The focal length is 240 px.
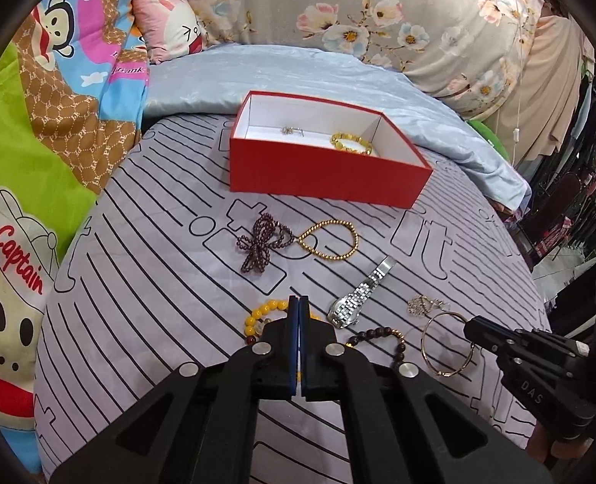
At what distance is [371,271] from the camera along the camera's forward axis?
8.51 inches

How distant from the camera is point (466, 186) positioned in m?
0.376

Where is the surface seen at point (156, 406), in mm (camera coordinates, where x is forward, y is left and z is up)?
(47, 42, -49)

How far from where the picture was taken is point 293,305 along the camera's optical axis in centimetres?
10.8

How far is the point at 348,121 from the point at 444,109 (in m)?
0.887

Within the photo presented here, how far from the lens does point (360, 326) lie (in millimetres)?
181

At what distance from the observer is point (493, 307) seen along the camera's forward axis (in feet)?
0.685

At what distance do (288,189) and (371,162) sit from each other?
94 mm

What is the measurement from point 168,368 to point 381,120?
1.454ft

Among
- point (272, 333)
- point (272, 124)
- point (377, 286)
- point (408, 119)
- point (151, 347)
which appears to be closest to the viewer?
point (272, 333)

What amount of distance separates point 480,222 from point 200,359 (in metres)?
0.429

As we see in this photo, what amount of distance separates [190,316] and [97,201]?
195 millimetres

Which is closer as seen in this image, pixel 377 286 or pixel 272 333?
pixel 272 333

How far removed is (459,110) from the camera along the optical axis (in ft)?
3.064

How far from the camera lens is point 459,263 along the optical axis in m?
0.244

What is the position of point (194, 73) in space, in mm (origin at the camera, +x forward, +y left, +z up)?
(438, 261, 423)

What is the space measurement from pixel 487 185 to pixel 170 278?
0.716 m

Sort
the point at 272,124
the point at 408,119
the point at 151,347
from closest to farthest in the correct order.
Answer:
the point at 151,347 < the point at 272,124 < the point at 408,119

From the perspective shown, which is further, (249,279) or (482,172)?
(482,172)

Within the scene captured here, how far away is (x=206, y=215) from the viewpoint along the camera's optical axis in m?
0.220

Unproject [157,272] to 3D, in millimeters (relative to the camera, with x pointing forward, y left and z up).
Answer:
(173, 118, -26)

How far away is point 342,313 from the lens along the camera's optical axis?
180 mm

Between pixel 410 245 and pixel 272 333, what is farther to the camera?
pixel 410 245
